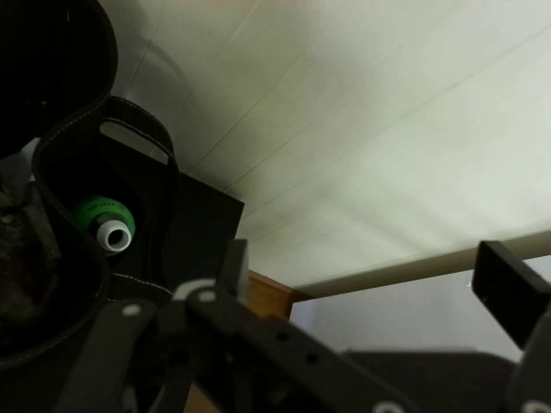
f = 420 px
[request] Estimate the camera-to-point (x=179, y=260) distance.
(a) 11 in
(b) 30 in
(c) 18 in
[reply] b
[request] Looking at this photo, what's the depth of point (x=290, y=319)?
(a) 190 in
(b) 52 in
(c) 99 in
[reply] b
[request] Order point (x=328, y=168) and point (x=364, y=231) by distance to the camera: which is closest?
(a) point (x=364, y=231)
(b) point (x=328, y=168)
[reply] b
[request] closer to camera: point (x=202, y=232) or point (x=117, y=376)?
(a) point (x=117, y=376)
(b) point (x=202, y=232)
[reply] a
